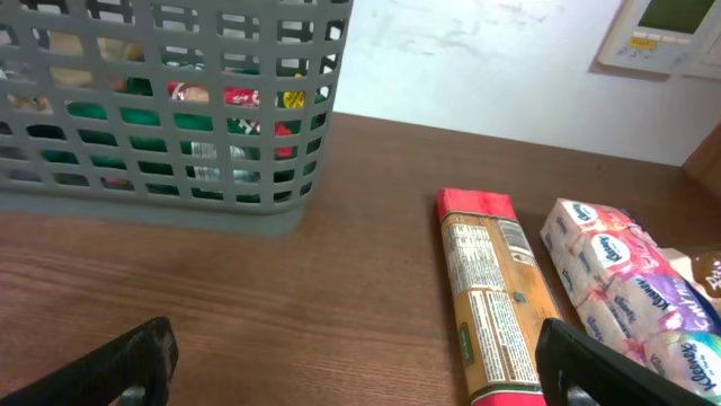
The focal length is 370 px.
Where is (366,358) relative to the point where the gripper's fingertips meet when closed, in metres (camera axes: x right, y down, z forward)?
(0.007, 0.078, 0.169)

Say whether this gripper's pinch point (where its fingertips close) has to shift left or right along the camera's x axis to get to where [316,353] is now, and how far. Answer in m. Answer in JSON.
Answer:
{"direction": "left", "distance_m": 0.029}

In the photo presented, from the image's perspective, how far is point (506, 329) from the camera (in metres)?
0.258

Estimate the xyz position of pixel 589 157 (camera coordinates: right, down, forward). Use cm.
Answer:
(38.7, -7.4, 60.4)

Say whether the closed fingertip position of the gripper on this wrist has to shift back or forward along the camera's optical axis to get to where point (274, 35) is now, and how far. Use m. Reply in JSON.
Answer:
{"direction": "forward", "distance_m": 0.126}

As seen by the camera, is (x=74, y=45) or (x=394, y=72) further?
(x=394, y=72)

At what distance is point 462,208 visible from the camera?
37.7 centimetres

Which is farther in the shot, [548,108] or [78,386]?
[548,108]

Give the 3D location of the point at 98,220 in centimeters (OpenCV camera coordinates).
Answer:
(-24.0, 1.8, 33.6)

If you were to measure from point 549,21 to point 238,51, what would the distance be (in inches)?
18.65

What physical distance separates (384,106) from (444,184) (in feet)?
0.649

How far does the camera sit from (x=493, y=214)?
1.221 feet

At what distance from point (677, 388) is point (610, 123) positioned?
25.97 inches

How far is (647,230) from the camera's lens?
17.70 inches

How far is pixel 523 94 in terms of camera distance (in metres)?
0.573

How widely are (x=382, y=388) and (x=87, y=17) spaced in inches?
11.49

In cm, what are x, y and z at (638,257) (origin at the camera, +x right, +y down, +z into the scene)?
(23.1, 4.6, 29.7)

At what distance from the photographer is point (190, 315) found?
0.272 meters

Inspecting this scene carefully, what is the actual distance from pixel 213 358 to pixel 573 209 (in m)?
0.345

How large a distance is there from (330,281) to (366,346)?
0.067 meters

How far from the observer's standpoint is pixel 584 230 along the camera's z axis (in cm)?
33.2

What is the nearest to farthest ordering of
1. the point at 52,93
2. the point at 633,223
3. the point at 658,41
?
the point at 52,93
the point at 633,223
the point at 658,41

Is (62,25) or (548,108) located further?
(548,108)

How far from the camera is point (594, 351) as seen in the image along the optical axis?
74mm

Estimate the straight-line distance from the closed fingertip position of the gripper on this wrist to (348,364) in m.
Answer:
0.181

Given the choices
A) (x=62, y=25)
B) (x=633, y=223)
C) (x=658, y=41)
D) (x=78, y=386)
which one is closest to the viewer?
(x=78, y=386)

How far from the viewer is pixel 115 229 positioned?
33.1cm
